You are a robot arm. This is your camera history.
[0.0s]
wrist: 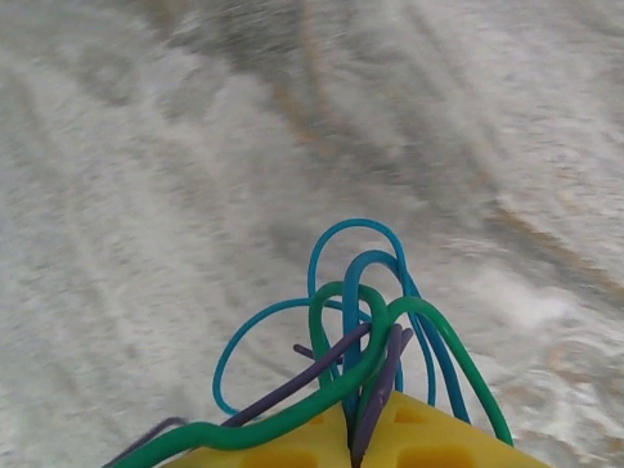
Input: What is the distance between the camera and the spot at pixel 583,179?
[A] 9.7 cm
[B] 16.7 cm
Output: B
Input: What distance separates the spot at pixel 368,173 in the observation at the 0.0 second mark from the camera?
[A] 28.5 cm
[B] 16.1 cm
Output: B
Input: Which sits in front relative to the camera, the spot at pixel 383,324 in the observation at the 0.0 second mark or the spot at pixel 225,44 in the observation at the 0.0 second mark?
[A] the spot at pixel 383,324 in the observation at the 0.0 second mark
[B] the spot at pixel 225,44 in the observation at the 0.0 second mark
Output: A
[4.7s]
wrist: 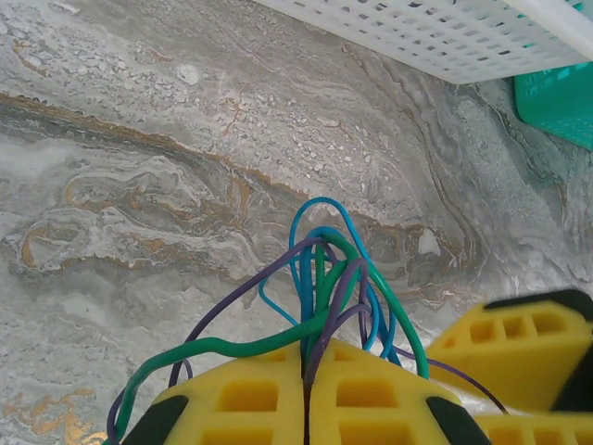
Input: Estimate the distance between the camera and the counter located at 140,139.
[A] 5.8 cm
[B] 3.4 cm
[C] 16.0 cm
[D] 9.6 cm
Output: C
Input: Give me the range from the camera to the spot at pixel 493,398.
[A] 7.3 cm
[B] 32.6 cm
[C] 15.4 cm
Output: C
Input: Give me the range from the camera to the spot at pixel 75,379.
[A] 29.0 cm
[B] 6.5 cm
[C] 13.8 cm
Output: C
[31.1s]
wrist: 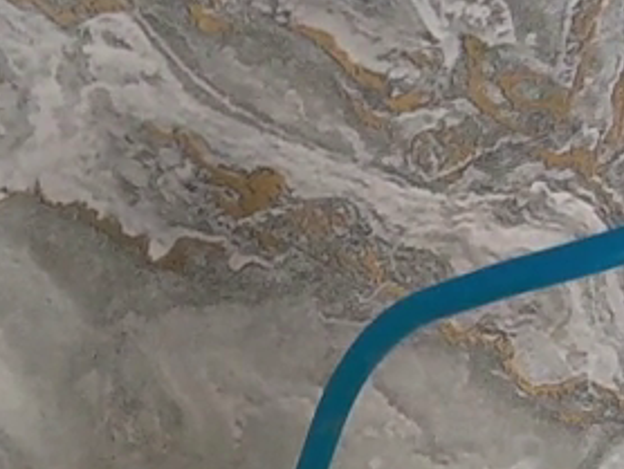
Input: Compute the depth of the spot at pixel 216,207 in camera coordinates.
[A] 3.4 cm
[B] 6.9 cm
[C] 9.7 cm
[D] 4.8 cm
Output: C
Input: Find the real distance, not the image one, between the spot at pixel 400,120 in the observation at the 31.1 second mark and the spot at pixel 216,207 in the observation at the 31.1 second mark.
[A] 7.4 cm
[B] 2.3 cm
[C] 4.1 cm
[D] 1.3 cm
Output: B
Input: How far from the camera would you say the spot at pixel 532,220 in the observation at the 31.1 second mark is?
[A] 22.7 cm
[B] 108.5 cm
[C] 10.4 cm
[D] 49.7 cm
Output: C
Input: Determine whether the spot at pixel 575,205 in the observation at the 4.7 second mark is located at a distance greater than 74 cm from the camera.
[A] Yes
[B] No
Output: B
